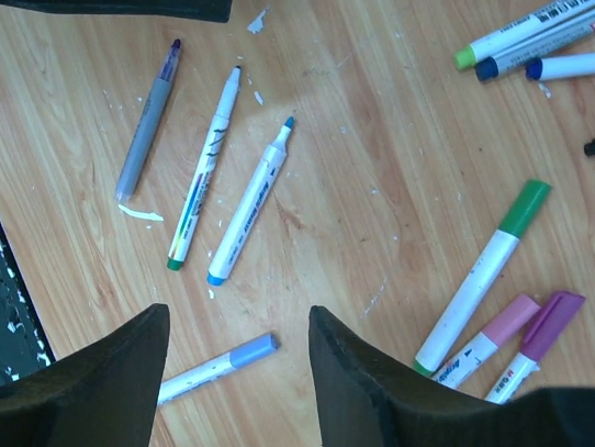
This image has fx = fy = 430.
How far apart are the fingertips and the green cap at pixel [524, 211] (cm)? About 16.8 cm straight-line.
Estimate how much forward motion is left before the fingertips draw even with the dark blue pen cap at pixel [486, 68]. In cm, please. Something like 13.4 cm.
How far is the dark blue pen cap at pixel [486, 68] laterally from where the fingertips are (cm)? Just about 12.5 cm right.
